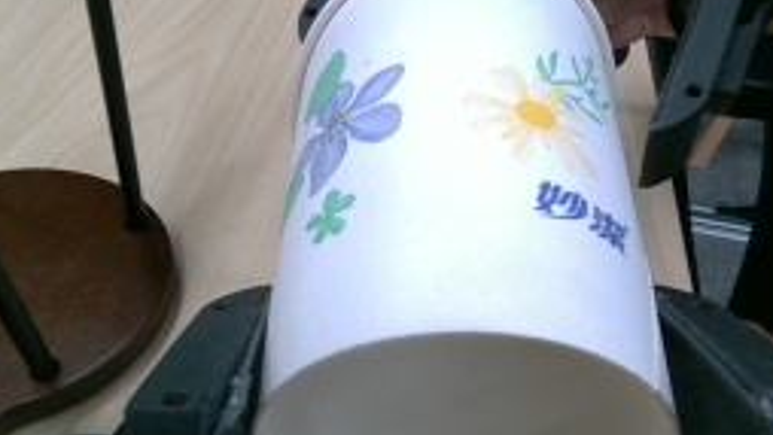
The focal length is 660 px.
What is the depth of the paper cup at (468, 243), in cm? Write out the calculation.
Real span ≈ 4.3 cm
Edges: (281, 243), (640, 243)
Apparent span = 640 - 281 = 359 px
Distance from the camera = focal length * real span / apparent span = 660 * 4.3 / 359 = 7.9 cm
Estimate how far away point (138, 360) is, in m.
0.206
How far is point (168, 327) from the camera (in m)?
0.217
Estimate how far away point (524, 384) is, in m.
0.066
